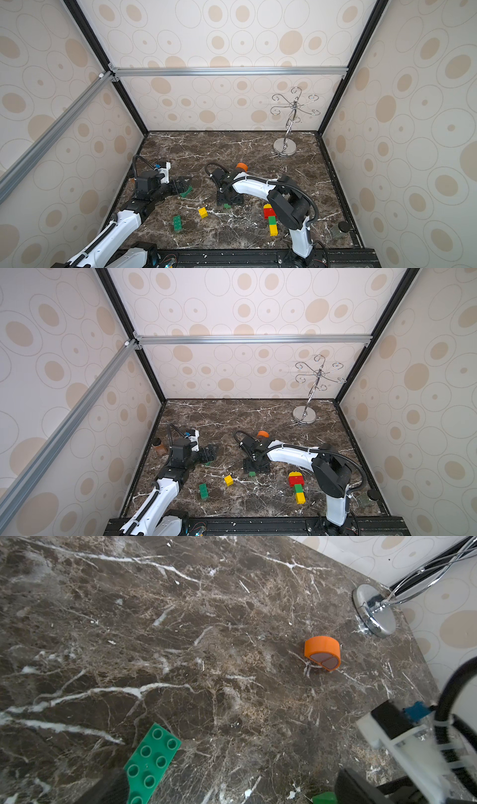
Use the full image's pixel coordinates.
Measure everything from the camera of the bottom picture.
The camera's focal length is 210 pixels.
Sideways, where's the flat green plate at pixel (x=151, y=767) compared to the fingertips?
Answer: Left 0.067 metres.
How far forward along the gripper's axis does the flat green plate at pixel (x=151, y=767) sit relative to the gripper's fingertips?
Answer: Roughly 0.060 metres.
